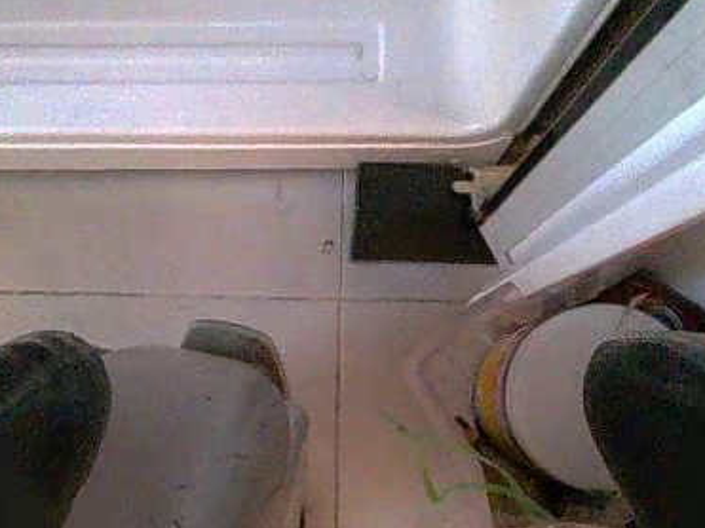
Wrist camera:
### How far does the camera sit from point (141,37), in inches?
Close to 18.0 inches.

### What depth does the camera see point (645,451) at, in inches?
Roughly 3.6 inches.

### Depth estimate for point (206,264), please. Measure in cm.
55.7 centimetres.

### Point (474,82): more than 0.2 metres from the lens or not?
yes

